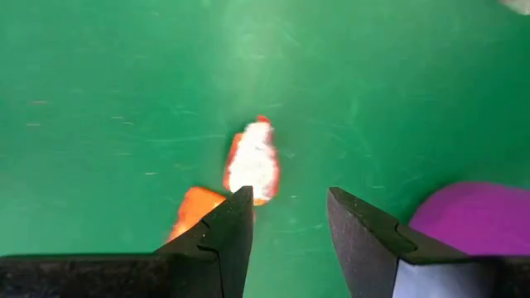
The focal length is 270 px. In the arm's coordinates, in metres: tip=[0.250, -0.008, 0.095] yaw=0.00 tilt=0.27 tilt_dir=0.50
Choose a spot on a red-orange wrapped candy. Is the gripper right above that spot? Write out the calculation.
Red-orange wrapped candy: pixel (252, 161)
Where the gripper would land: (255, 154)
Gap right in the picture ≈ -0.002 m
Gap up in the picture ≈ -0.005 m
Picture right, in the arm's axes = (cos(yaw), sin(yaw)) = (cos(0.00), sin(0.00)) = (1.000, 0.000)
Picture up, in the arm's axes = (-sin(yaw), cos(yaw)) = (0.000, 1.000)
Move = gap right · picture right + gap up · picture up = -0.002 · (1.000, 0.000) + (-0.005) · (0.000, 1.000) = (-0.002, -0.005) m
Target = tip + move = (0.250, -0.008) + (-0.002, -0.005) = (0.248, -0.013) m
Distance to move = √((-0.002)² + (-0.005)²) = 0.005 m
Lined up (within 0.02 m)? 0.005 < 0.02, so yes
